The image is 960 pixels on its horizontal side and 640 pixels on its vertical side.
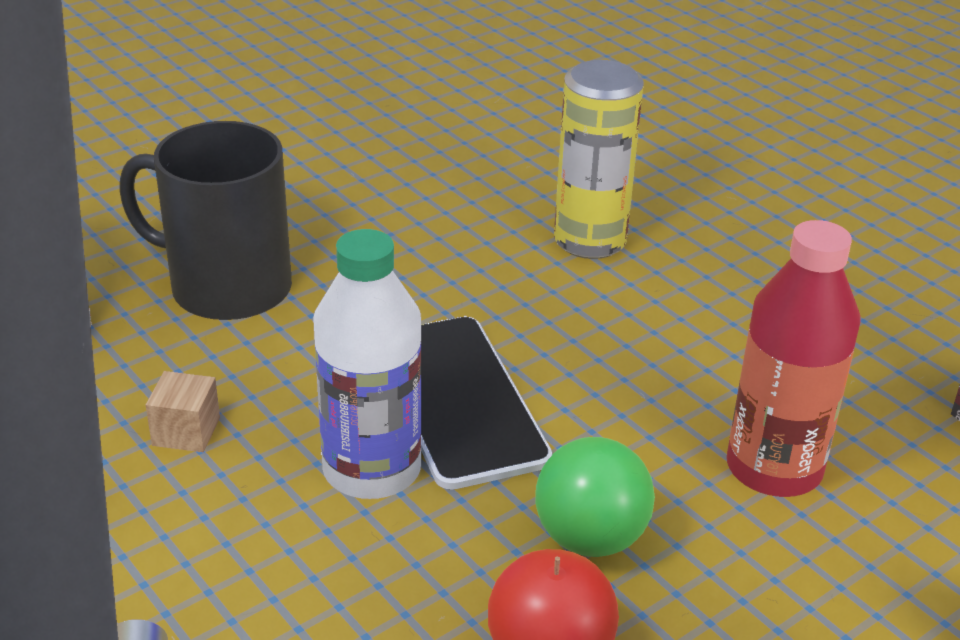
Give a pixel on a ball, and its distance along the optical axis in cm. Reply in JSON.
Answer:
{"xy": [594, 496], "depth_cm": 71.9}

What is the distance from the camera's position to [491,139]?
1.122m

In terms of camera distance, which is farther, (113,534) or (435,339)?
(435,339)

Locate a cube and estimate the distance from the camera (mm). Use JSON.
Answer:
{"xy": [183, 411], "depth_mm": 801}

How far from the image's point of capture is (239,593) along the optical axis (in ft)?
2.401

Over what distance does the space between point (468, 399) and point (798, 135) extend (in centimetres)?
44.4

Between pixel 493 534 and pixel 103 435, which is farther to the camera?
pixel 103 435

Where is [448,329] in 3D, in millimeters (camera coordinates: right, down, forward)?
(-21, 6, 905)

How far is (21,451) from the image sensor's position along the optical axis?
0.323 meters

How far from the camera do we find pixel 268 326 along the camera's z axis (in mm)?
917

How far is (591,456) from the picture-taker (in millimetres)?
729

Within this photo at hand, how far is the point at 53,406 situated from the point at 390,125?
830 millimetres

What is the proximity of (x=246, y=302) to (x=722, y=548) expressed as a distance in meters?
0.354

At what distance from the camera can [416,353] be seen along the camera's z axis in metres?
0.750

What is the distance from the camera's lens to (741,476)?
0.806 metres

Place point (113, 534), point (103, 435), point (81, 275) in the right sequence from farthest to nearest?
point (103, 435) → point (113, 534) → point (81, 275)

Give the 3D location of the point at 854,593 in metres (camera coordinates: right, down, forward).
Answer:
(0.201, 0.147, 0.742)

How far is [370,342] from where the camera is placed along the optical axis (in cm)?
72.5

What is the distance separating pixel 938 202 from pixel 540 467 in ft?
1.449
